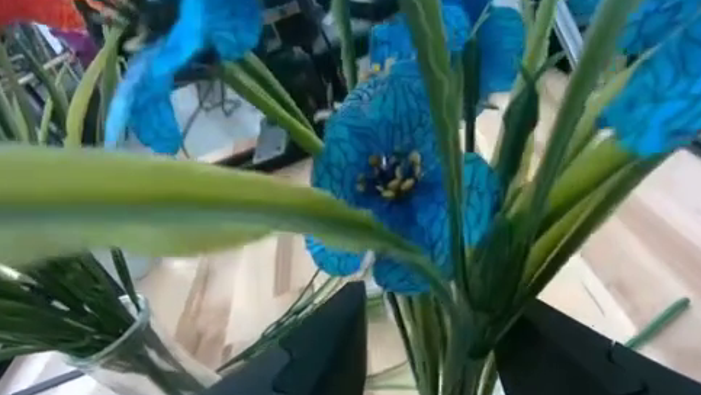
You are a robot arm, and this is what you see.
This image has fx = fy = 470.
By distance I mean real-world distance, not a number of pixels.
[INFO] spatial distance the spot at column 97, row 305 to the spot at column 653, row 302: 14.0 inches
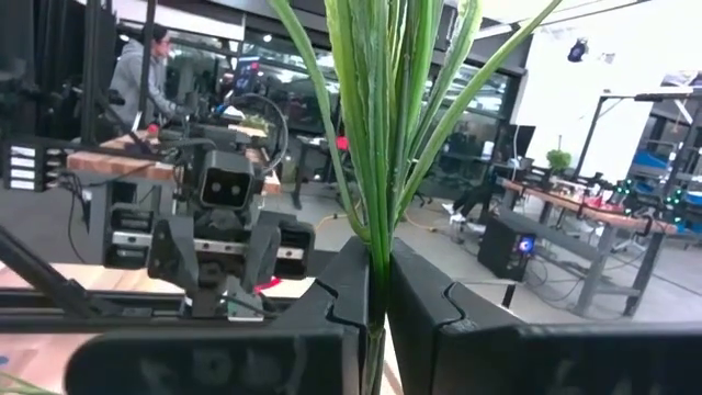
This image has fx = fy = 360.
[INFO] spatial distance the spot at column 627, row 68 to the spot at column 183, row 63: 191.2 inches
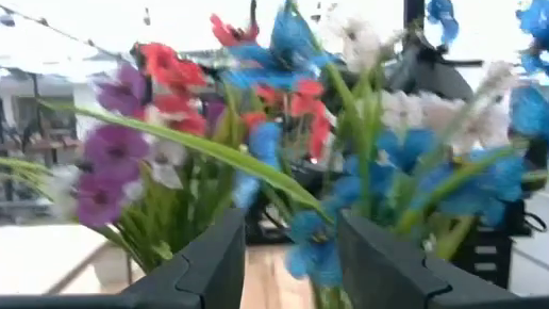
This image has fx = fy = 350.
[INFO] spatial distance the spot at column 295, row 290 to the spot at column 469, row 277: 21.8 inches
